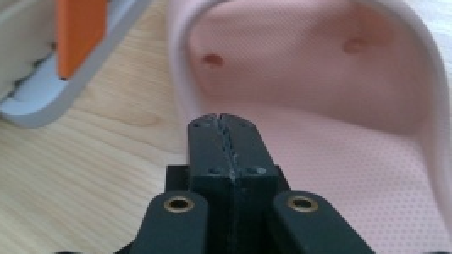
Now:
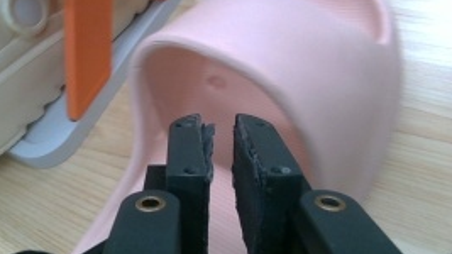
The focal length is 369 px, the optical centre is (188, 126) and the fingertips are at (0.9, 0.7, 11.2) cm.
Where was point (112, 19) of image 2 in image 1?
out of view
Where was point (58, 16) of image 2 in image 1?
out of view
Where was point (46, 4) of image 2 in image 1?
out of view
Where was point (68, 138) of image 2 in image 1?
[57, 97]
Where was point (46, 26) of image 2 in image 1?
out of view
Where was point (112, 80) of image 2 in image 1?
[107, 40]
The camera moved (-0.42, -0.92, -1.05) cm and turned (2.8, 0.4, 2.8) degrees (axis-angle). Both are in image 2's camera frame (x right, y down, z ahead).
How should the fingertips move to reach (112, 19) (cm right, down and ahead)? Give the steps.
Match in image 1: out of view, so can't triangulate
Depth by eye ≈ 21.2 cm
Right of the camera = (x − centre x) × depth / focal length = (112 − 188) × 21.2 / 369 = -4.4 cm
Down from the camera = (y − centre y) × depth / focal length = (19 − 126) × 21.2 / 369 = -6.1 cm
From the fingertips = (right, down, depth) − fingertips = (-4.4, -6.1, 21.2) − (0.9, 0.7, 11.2) = (-5.3, -6.8, 10.0) cm
Between the fingers? no
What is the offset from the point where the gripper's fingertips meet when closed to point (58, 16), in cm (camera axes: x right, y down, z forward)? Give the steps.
Match in image 1: out of view, so can't triangulate
Depth by eye ≈ 20.6 cm
Right of the camera = (x − centre x) × depth / focal length = (58 − 188) × 20.6 / 369 = -7.3 cm
Down from the camera = (y − centre y) × depth / focal length = (16 − 126) × 20.6 / 369 = -6.1 cm
From the fingertips = (right, down, depth) − fingertips = (-7.3, -6.1, 20.6) − (0.9, 0.7, 11.2) = (-8.2, -6.8, 9.4) cm
Between the fingers? no
